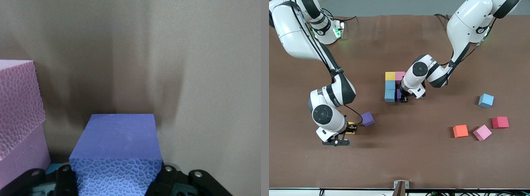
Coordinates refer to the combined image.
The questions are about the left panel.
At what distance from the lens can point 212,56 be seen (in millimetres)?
132

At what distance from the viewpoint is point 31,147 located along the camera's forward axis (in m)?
0.150

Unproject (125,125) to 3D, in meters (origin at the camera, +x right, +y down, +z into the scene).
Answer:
(-0.005, 0.022, 0.132)

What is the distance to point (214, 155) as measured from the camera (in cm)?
17.3

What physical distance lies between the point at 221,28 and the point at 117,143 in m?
0.120

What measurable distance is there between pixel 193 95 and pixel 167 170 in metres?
0.072

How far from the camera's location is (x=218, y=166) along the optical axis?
17.8cm

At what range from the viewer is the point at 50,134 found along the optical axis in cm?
17.1

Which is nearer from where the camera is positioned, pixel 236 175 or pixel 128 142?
pixel 128 142

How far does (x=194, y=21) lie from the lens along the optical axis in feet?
0.403

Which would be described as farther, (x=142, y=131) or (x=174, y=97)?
(x=174, y=97)

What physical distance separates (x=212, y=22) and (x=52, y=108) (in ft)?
0.534

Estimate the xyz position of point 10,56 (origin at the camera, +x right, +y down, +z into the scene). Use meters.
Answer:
(-0.108, -0.039, 0.140)

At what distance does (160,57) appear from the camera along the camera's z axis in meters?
0.135

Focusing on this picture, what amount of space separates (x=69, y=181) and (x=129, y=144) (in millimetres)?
43

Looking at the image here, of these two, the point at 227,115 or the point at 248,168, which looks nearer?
the point at 227,115

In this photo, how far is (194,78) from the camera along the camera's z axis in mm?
141
